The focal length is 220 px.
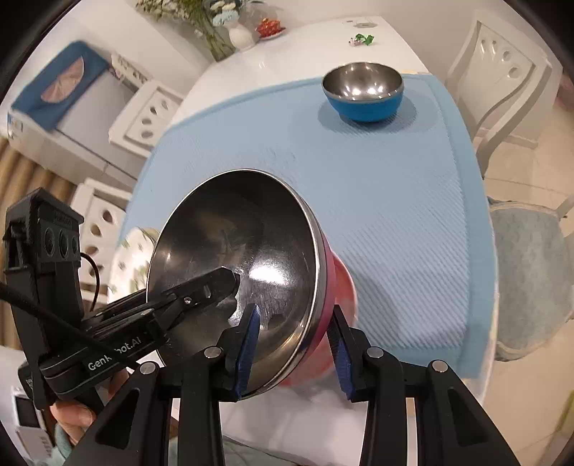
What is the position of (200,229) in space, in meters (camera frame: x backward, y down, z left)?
(-0.141, -0.016, 0.060)

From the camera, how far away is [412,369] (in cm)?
6.4

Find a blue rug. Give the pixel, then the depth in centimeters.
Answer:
(418,239), 20.7 centimeters

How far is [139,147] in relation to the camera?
0.560 metres

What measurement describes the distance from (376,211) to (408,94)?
0.789 feet

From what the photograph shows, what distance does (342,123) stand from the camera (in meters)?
0.286

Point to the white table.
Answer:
(305,47)

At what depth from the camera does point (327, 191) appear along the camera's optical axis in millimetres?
266

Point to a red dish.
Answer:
(269, 26)

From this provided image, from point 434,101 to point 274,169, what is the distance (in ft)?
0.959

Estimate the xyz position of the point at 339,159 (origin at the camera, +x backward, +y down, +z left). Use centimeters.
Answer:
(-27.1, -12.6, -6.8)

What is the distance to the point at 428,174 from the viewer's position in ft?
0.715

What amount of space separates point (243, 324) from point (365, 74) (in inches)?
14.47

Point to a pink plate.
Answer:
(346, 283)

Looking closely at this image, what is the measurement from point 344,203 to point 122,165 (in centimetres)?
121.2

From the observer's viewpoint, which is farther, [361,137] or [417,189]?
[361,137]

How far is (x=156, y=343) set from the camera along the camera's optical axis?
3.37 inches

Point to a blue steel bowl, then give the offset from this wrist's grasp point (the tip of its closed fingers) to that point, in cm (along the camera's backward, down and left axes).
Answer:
(362,91), offset (-12.9, -28.6, -11.3)

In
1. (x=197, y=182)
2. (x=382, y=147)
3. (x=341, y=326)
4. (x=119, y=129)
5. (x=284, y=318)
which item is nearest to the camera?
(x=341, y=326)

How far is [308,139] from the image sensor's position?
0.301 m

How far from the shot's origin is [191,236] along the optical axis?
0.140m

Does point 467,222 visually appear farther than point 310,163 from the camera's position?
No

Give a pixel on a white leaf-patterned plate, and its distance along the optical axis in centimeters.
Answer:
(131,258), 36.1 centimeters
